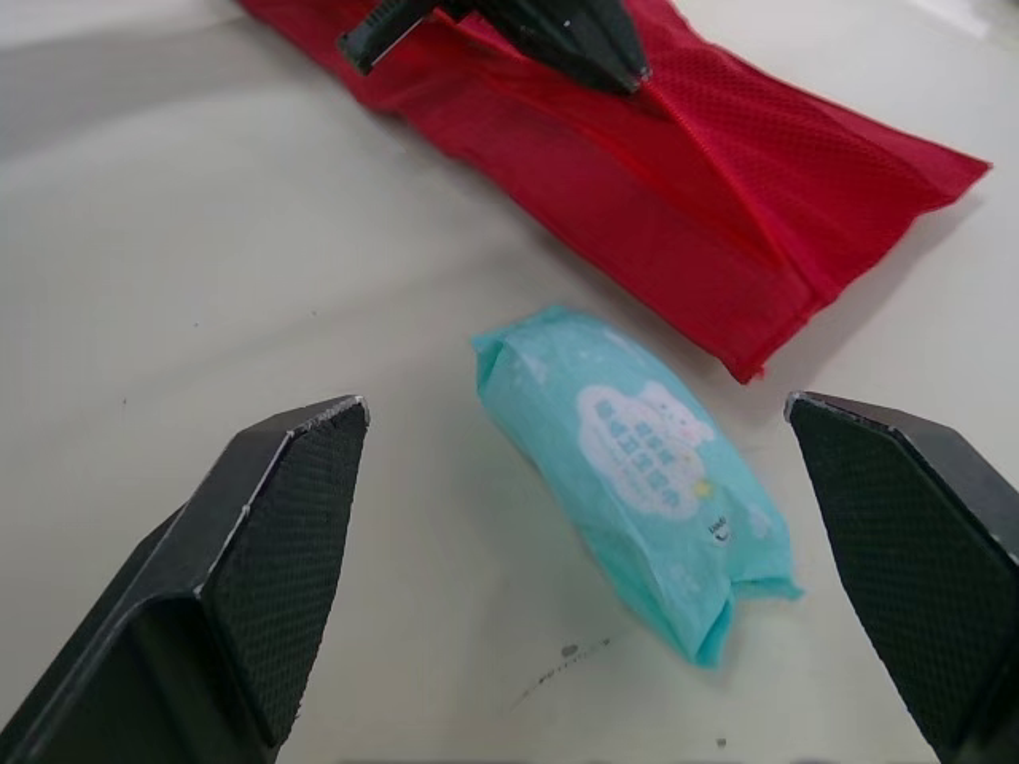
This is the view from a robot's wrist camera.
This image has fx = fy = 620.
Question: Would the wipes at (639, 460) make it through a 9 cm-wide passage?
1: No
2: Yes
Answer: 2

Question: what depth is the wipes at (639, 460) at
1: 15 cm
2: 26 cm
3: 46 cm
4: 80 cm
Answer: 1

Question: Guess the length of the wipes at (639, 460).
1: 9 cm
2: 5 cm
Answer: 1

